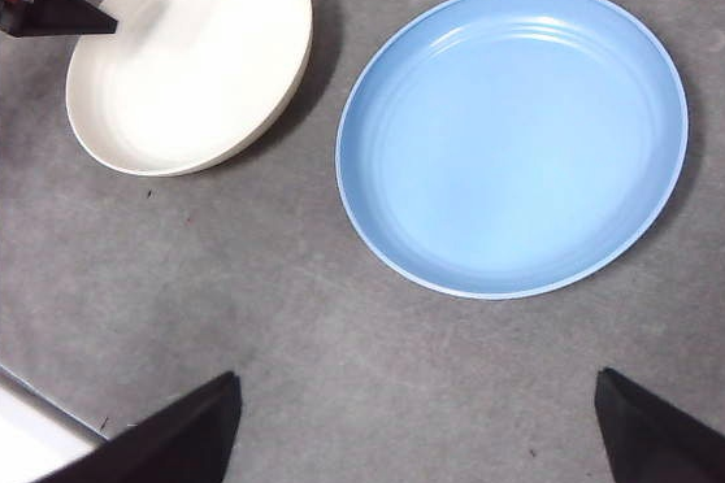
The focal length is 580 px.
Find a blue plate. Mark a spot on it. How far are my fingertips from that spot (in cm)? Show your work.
Where the fingertips would meet: at (423, 389), depth ~ 12.3 cm
Blue plate: at (509, 147), depth ~ 35.8 cm
Forward = object depth - fingertip depth = 35.8 - 12.3 = 23.5 cm
Right of the fingertips ~ 5.5 cm
Down from the fingertips ~ -9.2 cm
Straight-line distance = sqrt(forward**2 + right**2 + down**2) = sqrt(23.5**2 + 5.5**2 + (-9.2)**2) = 25.8 cm
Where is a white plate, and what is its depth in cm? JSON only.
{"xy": [202, 65], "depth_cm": 44.0}
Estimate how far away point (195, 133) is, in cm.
41.7
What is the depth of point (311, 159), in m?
0.40
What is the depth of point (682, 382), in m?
0.29
